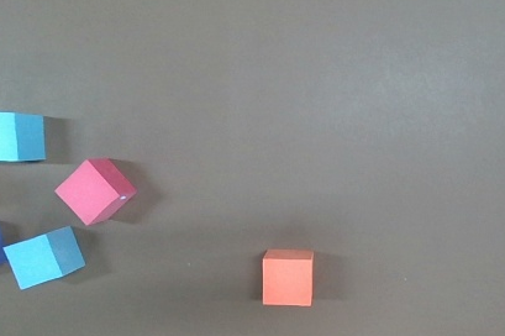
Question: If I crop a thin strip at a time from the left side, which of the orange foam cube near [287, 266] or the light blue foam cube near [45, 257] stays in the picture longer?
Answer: the orange foam cube

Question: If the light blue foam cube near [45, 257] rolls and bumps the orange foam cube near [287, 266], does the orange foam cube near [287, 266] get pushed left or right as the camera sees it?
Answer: right

